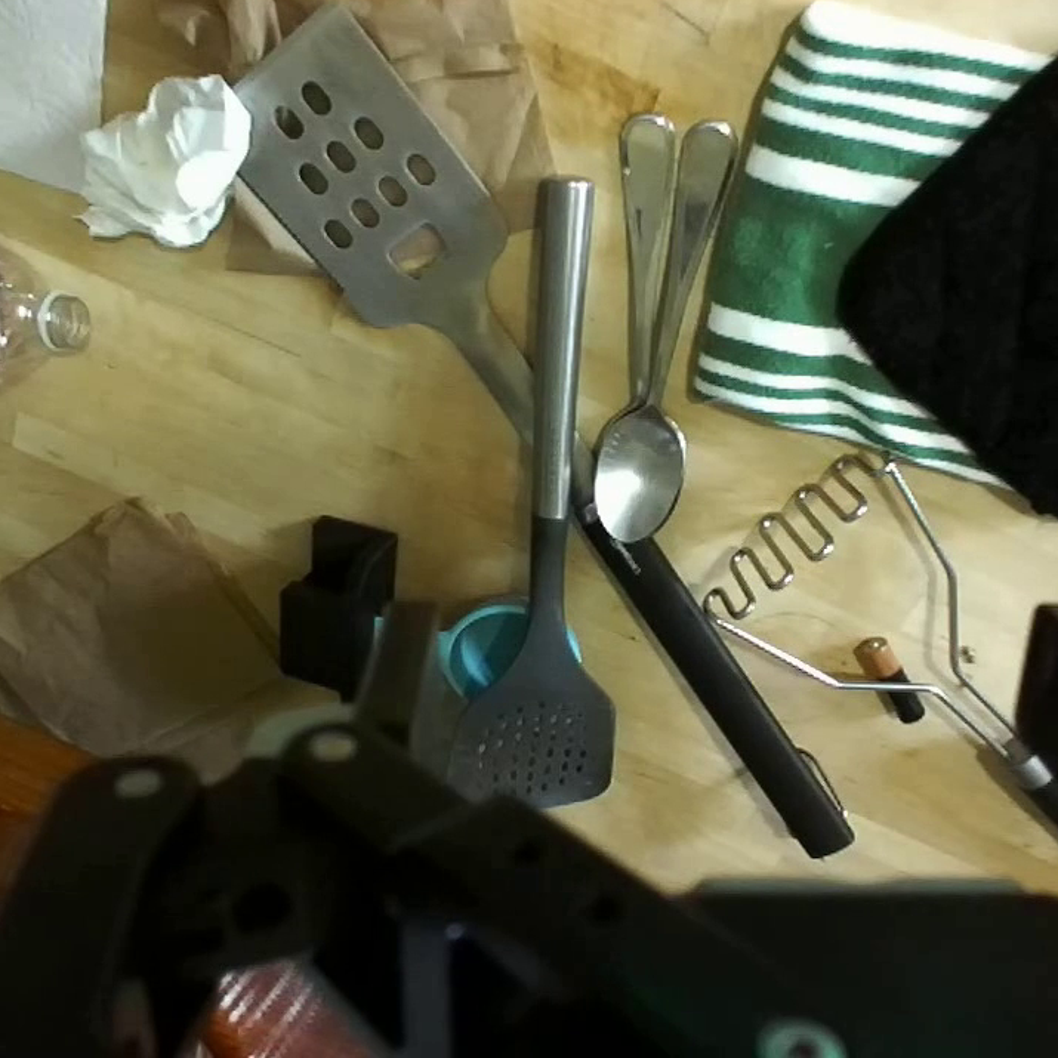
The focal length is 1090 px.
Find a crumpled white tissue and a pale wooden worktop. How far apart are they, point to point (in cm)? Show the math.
Crumpled white tissue: at (167, 159), depth ≈ 46.8 cm
Pale wooden worktop: at (160, 438), depth ≈ 58.2 cm
Offset in the image plane ≈ 11.8 cm
Depth offset = 58.2 − 46.8 = 11.4 cm
Distance = √(offset in the image plane² + depth offset²) = √(11.8² + 11.4²) = 16.4 cm
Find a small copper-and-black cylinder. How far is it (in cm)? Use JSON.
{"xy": [878, 660], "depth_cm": 55.7}
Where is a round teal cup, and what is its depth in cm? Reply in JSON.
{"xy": [478, 645], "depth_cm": 56.7}
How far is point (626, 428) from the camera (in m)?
0.518
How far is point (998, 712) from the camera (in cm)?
55.7
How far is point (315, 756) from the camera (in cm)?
11.3
